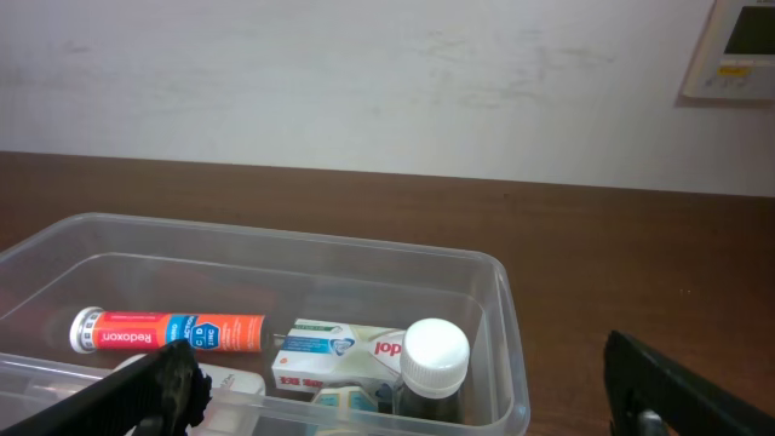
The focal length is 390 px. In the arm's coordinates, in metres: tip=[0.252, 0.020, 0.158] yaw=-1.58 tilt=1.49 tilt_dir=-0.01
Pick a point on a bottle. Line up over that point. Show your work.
Bottle: pixel (437, 350)
Where the gripper would land: below the picture
Offset right in the picture ≈ 0.025 m
Offset up in the picture ≈ 0.057 m
Picture right, in the arm's axes = (cos(yaw), sin(yaw)) = (cos(-1.58), sin(-1.58)) = (-0.009, -1.000)
Picture up, in the arm's axes = (-sin(yaw), cos(yaw)) = (1.000, -0.009)
Move = offset right × picture right + offset up × picture up = 0.025 × (-0.009, -1.000) + 0.057 × (1.000, -0.009) = (0.057, -0.026) m
New position = tip + move = (0.252, 0.020) + (0.057, -0.026) = (0.309, -0.006) m
Length of the move = √(0.057² + (-0.026)²) = 0.063 m
Lined up before moving (within 0.02 m)? 0.063 ≥ 0.02, so no
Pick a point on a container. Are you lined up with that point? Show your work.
Container: pixel (114, 262)
Where the gripper would land: below the picture
Offset right in the picture ≈ -0.214 m
Offset up in the picture ≈ 0.187 m
Picture right, in the arm's axes = (cos(yaw), sin(yaw)) = (cos(-1.58), sin(-1.58)) = (-0.009, -1.000)
Picture up, in the arm's axes = (-sin(yaw), cos(yaw)) = (1.000, -0.009)
Move = offset right × picture right + offset up × picture up = -0.214 × (-0.009, -1.000) + 0.187 × (1.000, -0.009) = (0.189, 0.212) m
New position = tip + move = (0.252, 0.020) + (0.189, 0.212) = (0.441, 0.232) m
Length of the move = √(0.189² + 0.212²) = 0.284 m
Lined up (within 0.02 m)? 0.284 ≥ 0.02, so no
